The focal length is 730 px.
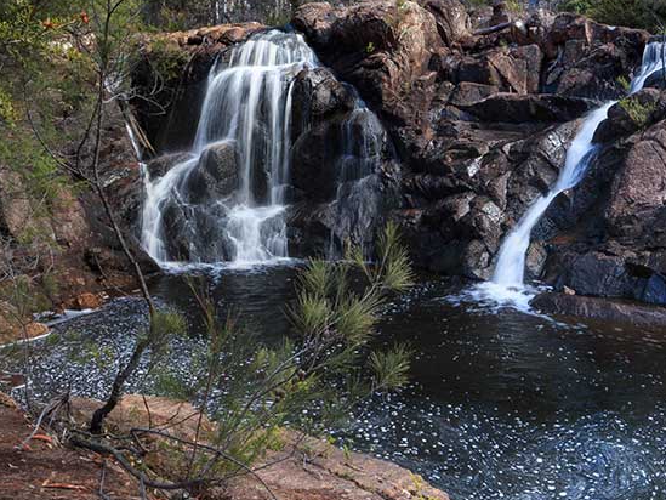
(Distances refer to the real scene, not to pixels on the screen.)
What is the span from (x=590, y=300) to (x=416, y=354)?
334 centimetres

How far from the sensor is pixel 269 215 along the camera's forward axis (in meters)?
16.4

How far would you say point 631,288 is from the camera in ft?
34.9

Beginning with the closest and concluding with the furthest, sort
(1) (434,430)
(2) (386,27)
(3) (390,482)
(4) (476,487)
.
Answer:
(3) (390,482) → (4) (476,487) → (1) (434,430) → (2) (386,27)

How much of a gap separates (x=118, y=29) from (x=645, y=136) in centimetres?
1072

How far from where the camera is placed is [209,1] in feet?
91.3

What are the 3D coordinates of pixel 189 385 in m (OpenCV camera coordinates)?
(-0.75, 0.73, 4.11)

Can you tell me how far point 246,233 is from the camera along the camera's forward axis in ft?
52.8

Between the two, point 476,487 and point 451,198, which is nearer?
point 476,487

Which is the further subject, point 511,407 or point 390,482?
point 511,407

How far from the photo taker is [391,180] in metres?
15.9

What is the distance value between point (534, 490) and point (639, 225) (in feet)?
23.8

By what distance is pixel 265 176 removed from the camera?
55.5 feet

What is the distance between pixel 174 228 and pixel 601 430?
441 inches

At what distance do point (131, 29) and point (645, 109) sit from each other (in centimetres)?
1057

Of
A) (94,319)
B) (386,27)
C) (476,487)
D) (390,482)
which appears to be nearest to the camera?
(390,482)

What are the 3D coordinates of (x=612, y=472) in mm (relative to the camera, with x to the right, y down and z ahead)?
(2239, 1791, 5575)

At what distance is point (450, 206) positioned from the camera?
14147mm

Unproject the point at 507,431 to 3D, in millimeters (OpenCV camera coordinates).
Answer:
(1601, 1658, 6489)

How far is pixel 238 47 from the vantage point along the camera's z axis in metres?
18.2

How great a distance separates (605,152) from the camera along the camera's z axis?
42.0ft

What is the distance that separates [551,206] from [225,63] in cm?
901

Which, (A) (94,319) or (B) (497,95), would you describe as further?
(B) (497,95)
